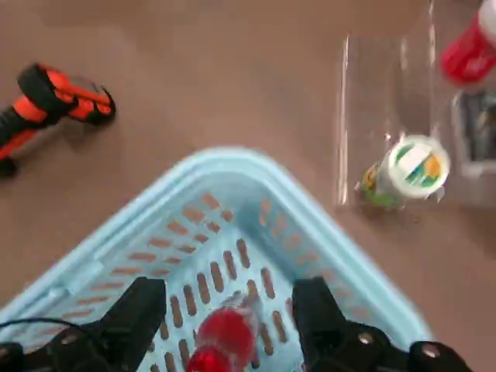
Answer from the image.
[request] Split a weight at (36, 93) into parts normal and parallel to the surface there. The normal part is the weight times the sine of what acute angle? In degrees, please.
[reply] 72
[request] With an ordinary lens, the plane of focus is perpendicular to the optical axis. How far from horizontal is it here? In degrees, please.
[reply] 13
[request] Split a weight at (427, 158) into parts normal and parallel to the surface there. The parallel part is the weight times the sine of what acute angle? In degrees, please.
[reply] 2
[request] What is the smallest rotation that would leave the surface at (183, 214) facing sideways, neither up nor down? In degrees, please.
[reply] 5
